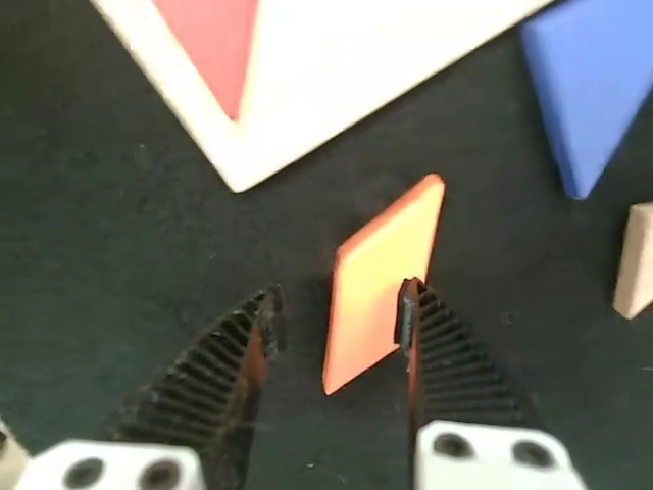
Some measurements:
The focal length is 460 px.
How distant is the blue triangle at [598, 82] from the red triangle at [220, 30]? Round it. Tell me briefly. Straight line: 9cm.
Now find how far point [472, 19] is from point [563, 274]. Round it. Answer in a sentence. They're about 8cm apart.
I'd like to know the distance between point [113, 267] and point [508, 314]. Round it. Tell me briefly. 12cm
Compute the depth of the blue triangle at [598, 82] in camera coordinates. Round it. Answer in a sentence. It's roughly 11cm from the lens.
